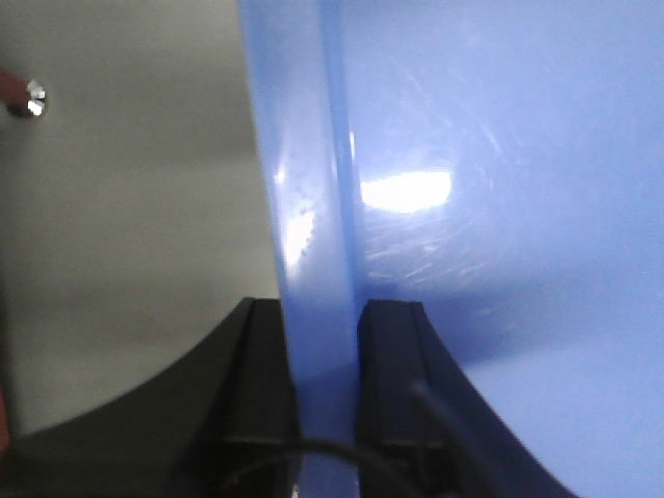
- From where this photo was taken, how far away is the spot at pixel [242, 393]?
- 3.2 in
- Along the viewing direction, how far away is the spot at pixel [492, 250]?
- 5.0 in
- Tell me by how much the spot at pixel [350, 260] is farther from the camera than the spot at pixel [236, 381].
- 0.8 in
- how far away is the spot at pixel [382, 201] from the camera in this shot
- 5.0 in
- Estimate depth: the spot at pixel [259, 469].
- 2.9 in
